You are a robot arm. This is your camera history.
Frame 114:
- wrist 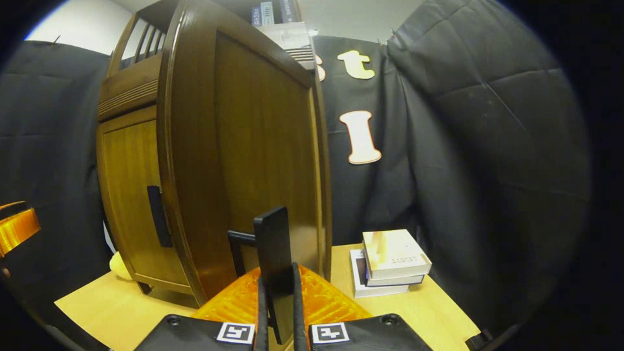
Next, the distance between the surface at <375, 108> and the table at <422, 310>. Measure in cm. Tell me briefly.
~113 cm
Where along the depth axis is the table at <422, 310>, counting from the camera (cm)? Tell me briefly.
Roughly 39 cm from the viewpoint.
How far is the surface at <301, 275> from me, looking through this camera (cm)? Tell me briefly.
The surface at <301, 275> sits about 12 cm away.
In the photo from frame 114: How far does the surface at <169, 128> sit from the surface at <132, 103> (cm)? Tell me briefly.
Close to 41 cm.
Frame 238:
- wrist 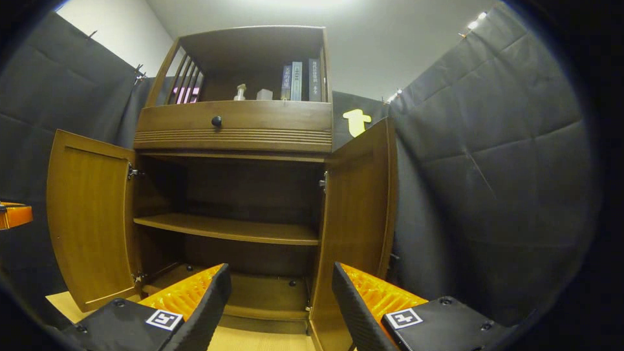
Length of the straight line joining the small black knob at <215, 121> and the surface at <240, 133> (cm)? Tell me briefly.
Estimated: 7 cm.
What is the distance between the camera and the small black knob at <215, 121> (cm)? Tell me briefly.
The camera is 44 cm from the small black knob at <215, 121>.
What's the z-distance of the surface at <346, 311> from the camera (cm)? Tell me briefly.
Estimated at 10 cm.
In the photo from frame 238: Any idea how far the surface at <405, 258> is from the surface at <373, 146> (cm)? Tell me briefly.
Roughly 104 cm.
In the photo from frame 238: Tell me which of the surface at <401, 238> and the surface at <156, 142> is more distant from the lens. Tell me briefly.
the surface at <401, 238>
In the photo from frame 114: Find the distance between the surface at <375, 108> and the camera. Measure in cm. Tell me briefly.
The camera is 114 cm from the surface at <375, 108>.
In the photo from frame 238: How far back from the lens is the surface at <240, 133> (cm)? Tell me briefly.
47 cm.
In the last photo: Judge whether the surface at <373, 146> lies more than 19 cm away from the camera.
yep
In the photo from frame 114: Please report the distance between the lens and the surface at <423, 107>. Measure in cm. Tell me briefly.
Close to 92 cm.
